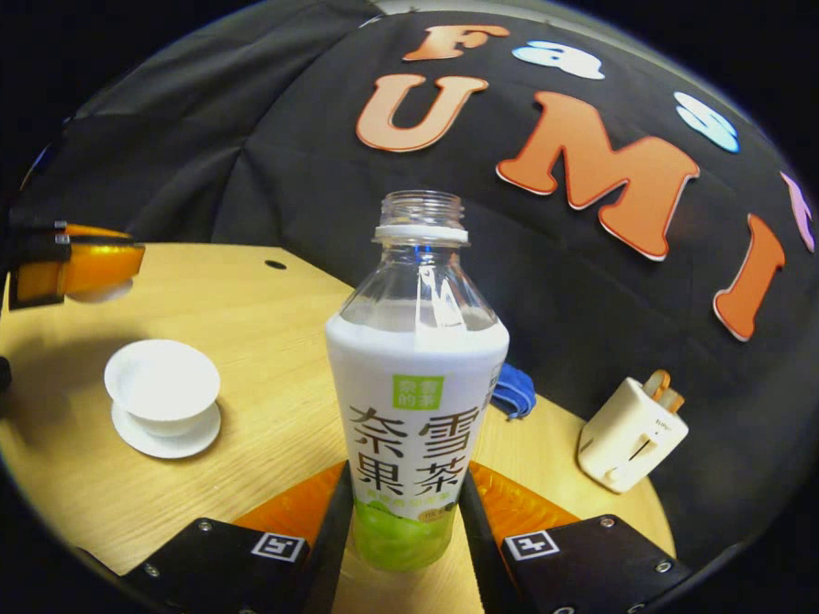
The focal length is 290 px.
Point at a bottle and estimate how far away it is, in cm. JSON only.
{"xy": [418, 336], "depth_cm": 7.4}
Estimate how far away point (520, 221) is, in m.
0.459
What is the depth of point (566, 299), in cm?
46.4
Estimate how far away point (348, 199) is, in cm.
58.9
